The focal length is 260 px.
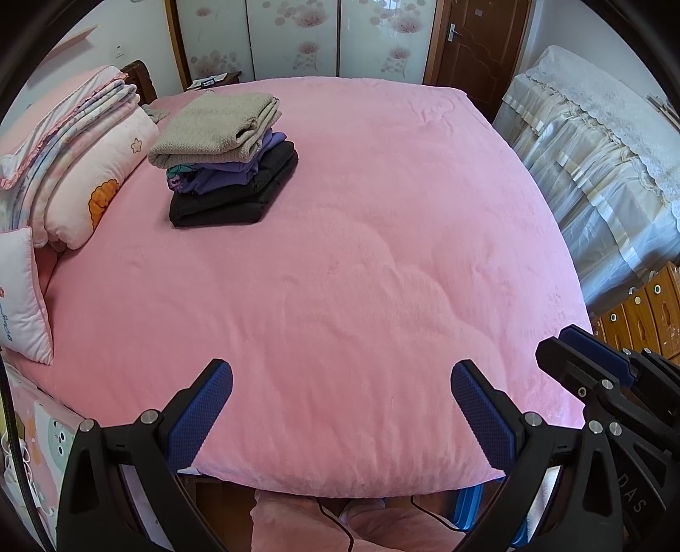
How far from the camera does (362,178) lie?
628 mm

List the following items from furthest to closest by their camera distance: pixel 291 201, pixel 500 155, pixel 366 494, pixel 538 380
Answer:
pixel 500 155, pixel 291 201, pixel 538 380, pixel 366 494

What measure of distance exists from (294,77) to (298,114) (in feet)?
2.029

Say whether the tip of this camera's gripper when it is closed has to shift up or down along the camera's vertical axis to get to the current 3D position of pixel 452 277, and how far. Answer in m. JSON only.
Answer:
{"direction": "up", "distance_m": 0.053}

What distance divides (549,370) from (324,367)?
29.3cm

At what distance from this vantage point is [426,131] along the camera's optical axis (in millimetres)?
788

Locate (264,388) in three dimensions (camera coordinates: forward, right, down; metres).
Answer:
(0.340, -0.102, 0.142)

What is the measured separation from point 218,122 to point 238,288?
32.3 cm

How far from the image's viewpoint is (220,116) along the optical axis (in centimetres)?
39.5

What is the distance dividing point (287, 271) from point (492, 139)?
0.978 m

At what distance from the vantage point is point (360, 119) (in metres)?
0.826

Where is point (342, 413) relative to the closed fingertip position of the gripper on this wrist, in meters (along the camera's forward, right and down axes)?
(0.181, 0.007, 0.129)

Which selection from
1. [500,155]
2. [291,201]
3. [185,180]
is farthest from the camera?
[500,155]

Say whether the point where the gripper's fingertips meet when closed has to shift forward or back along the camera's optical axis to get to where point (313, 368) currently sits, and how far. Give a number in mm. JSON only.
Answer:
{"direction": "forward", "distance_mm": 219}

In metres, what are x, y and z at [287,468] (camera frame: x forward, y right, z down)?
(0.277, -0.064, 0.234)

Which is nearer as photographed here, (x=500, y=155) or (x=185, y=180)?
(x=185, y=180)

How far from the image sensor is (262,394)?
1.098ft

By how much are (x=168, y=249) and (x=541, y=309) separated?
81.2 cm

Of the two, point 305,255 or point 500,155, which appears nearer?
point 305,255

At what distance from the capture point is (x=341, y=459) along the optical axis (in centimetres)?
27.8

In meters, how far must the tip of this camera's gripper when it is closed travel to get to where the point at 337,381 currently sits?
0.226

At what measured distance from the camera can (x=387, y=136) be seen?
75.7cm

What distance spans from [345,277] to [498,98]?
3.130 metres

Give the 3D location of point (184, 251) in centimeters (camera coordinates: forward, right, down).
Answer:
(52.1, -34.8, -8.3)

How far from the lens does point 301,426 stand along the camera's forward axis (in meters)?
0.307

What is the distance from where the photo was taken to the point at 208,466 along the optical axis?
278 mm
